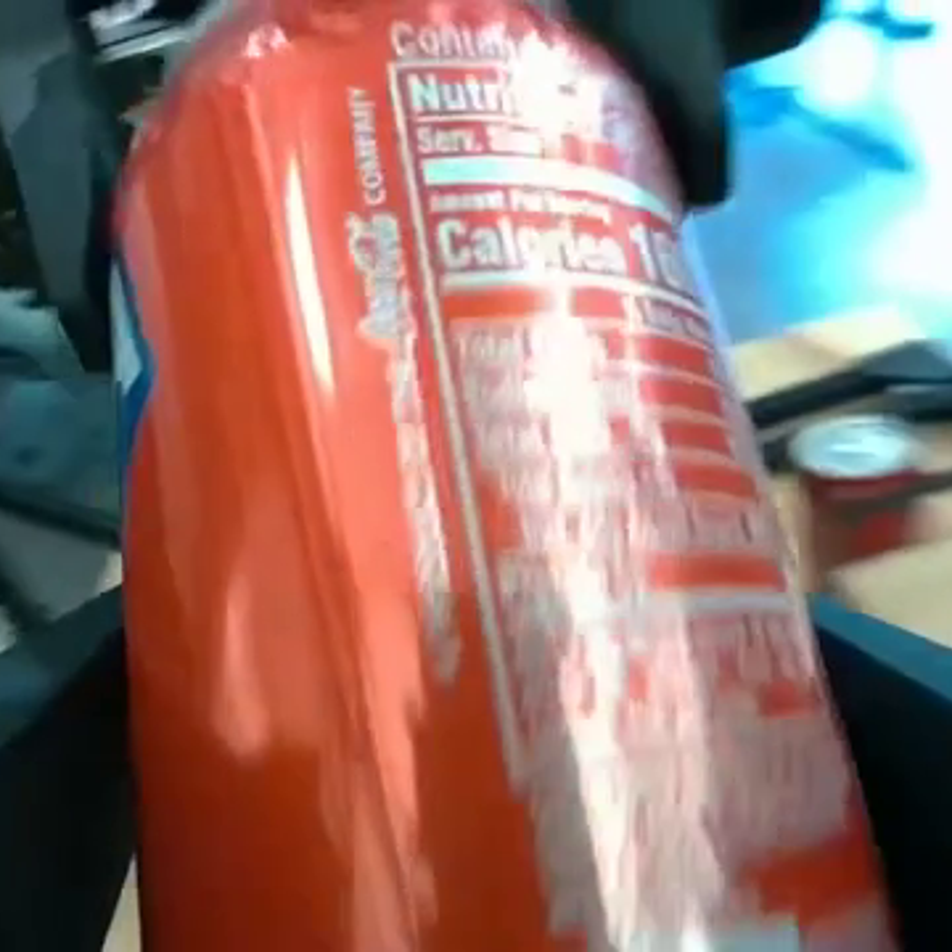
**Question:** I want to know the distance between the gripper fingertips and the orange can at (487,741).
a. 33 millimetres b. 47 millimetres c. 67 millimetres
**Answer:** b

